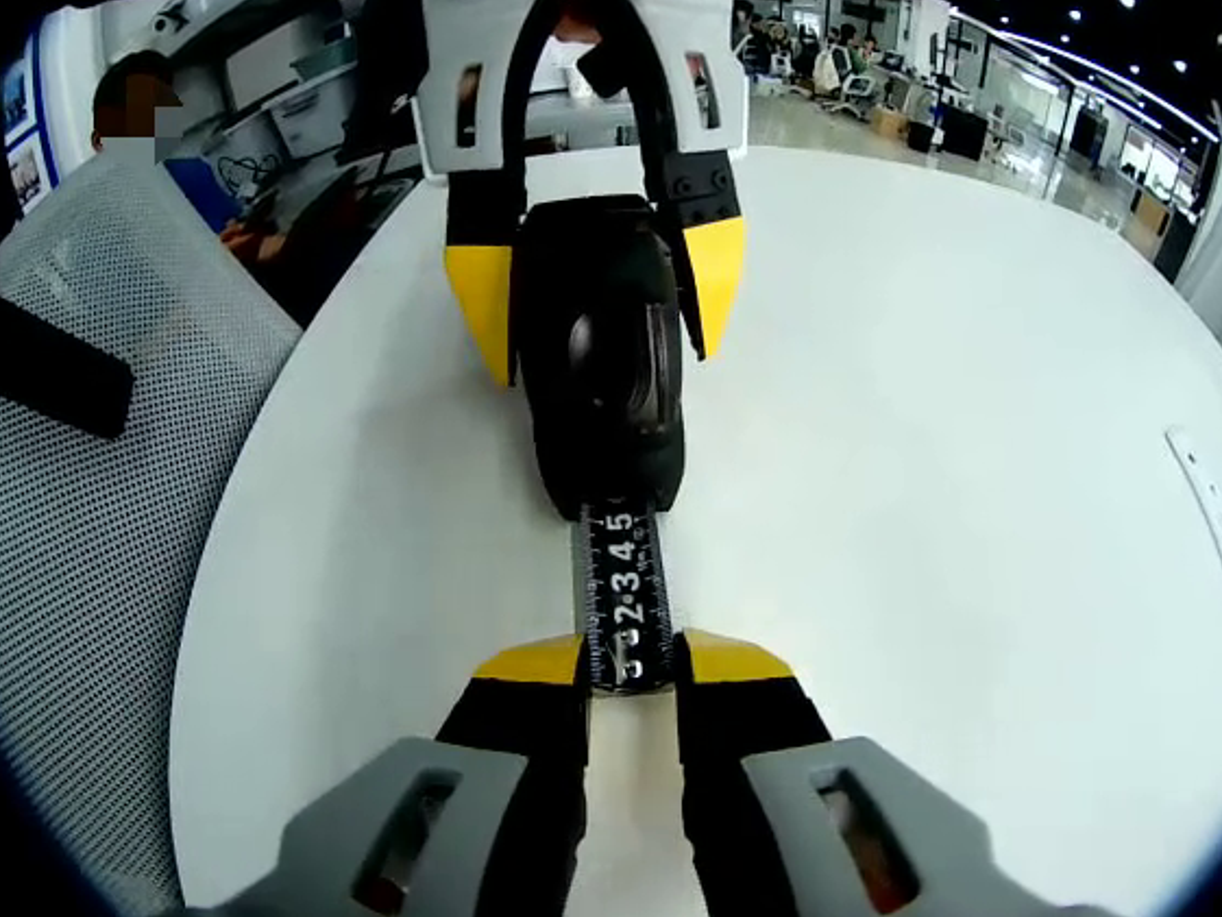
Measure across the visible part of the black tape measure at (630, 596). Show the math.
Actual size ≈ 2.3 cm
Edges: (583, 600), (666, 594)
Size in the image = sqrt((666 - 583)^2 + (600 - 594)^2) = 83 px
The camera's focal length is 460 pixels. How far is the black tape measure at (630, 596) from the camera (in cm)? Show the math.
Depth = focal length * actual size / size in the image = 460 * 2.3 / 83 = 12.7 cm
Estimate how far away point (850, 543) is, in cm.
14.0
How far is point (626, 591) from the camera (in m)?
0.125
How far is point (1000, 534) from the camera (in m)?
0.133
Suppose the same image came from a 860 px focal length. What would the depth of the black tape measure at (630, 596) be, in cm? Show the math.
Depth = focal length * actual size / size in the image = 860 * 2.3 / 83 = 23.8 cm
